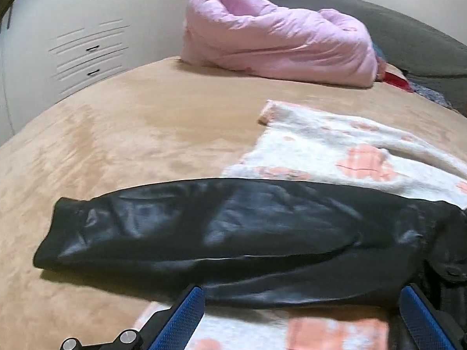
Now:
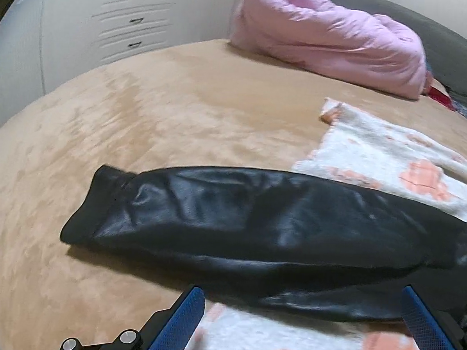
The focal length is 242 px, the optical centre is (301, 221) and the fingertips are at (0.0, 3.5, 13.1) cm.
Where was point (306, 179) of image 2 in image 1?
[231, 182]
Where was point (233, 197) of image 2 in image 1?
[166, 209]
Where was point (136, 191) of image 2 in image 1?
[87, 216]
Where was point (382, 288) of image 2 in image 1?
[301, 274]
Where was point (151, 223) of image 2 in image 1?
[99, 241]
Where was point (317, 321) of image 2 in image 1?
[239, 311]
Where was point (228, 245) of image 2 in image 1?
[158, 250]
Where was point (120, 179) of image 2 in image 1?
[74, 207]
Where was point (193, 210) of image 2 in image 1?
[132, 225]
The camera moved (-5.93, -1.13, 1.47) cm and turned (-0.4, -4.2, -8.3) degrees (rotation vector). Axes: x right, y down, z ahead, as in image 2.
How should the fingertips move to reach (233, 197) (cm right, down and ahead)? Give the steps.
Match in image 1: (166, 209)
Lens distortion: too large to triangulate
Estimated depth ≈ 22.0 cm
Right of the camera = (x − centre x) × depth / focal length = (233 − 301) × 22.0 / 242 = -6.2 cm
Down from the camera = (y − centre y) × depth / focal length = (197 − 221) × 22.0 / 242 = -2.2 cm
From the fingertips = (right, down, depth) − fingertips = (-6.2, -2.2, 22.0) − (0.0, 3.5, 13.1) = (-6.2, -5.7, 8.9) cm
If I closed now, would that point be between the fingertips? no
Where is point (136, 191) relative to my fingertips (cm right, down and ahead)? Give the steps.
Match in image 1: (87, 216)
Lens distortion: too large to triangulate
Estimated depth ≈ 17.9 cm
Right of the camera ≈ -14.7 cm
Down from the camera ≈ -2.7 cm
From the fingertips = (right, down, depth) − fingertips = (-14.7, -2.7, 17.9) − (0.0, 3.5, 13.1) = (-14.7, -6.2, 4.8) cm
If I closed now, would that point be between the fingertips? no
